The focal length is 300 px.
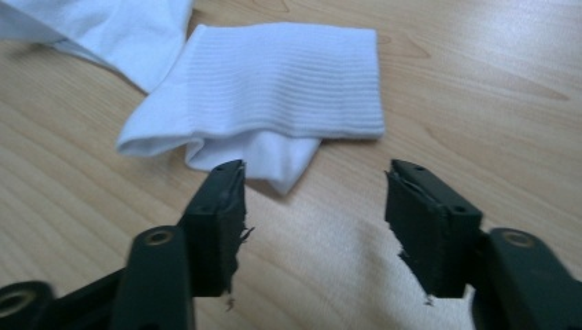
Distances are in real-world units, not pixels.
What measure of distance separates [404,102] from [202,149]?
0.368ft

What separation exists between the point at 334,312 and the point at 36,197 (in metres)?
0.167

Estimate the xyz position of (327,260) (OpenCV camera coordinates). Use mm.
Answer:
(16, 42, 131)

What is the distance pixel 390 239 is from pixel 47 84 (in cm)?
23.7

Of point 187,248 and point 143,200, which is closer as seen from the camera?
point 187,248

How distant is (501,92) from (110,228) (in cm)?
21.7

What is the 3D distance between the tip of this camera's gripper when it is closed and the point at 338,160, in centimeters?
4.4

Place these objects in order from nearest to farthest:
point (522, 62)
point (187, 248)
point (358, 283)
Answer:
point (187, 248), point (358, 283), point (522, 62)

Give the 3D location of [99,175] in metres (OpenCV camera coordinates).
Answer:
(-0.105, 0.006, 0.163)

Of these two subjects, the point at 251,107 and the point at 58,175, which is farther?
the point at 58,175

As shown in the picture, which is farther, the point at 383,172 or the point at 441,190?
the point at 383,172

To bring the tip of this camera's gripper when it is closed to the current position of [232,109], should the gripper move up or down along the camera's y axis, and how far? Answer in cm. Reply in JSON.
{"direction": "up", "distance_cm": 3.4}

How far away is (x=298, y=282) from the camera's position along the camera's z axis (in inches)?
5.06

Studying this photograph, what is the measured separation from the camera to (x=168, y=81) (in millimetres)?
157

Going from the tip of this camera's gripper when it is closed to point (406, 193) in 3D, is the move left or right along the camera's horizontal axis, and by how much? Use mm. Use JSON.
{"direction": "right", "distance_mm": 24}

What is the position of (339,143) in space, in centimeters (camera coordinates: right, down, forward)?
(2.6, -1.1, 15.7)

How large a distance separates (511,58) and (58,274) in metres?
0.264

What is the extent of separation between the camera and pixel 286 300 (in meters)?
0.126

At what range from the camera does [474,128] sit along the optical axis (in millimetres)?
152

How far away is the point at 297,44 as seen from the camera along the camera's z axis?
0.516 feet

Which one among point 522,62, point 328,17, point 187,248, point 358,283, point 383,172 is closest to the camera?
point 187,248

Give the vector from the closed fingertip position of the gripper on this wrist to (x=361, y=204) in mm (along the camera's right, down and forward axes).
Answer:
(25, 12, 29)

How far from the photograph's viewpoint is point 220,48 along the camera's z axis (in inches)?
6.46

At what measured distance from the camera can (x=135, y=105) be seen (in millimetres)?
184

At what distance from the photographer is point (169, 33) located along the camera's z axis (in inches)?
7.50

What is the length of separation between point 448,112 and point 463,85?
0.021m

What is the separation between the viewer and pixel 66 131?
0.180 metres
